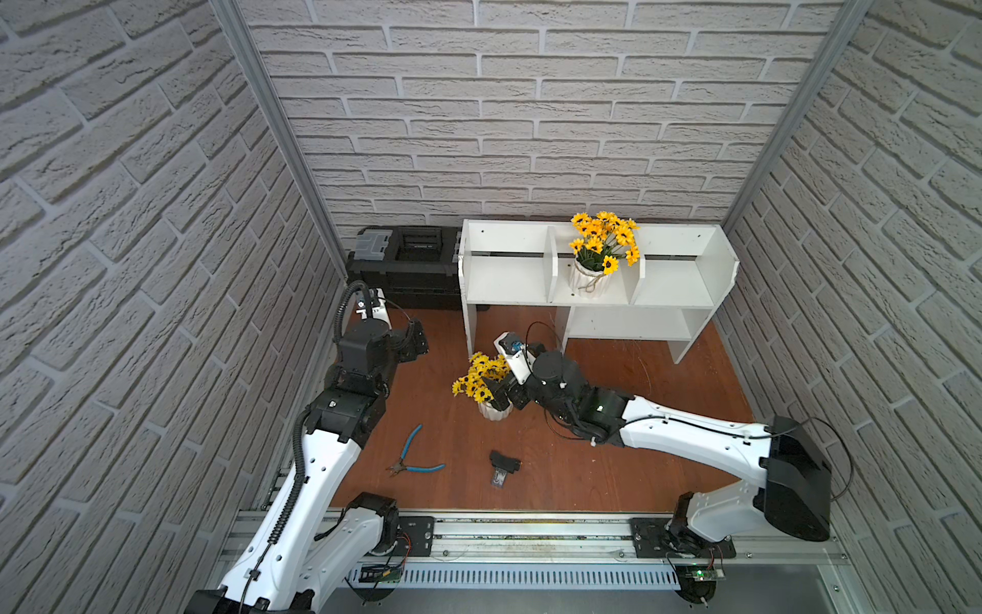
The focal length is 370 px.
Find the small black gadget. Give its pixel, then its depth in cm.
(503, 466), 83.5 cm
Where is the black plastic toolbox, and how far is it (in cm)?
(409, 267), 101.0 cm
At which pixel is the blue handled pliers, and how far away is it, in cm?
(400, 467), 84.0 cm
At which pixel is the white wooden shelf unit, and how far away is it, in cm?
(681, 272), 90.2 cm
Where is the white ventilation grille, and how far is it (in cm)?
(540, 576), 72.1 cm
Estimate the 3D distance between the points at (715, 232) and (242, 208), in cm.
102.3
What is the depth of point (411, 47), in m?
0.77
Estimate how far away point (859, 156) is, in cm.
70.3
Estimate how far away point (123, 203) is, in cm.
52.2
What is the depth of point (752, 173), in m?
0.97
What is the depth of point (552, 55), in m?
0.78
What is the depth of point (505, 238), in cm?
86.6
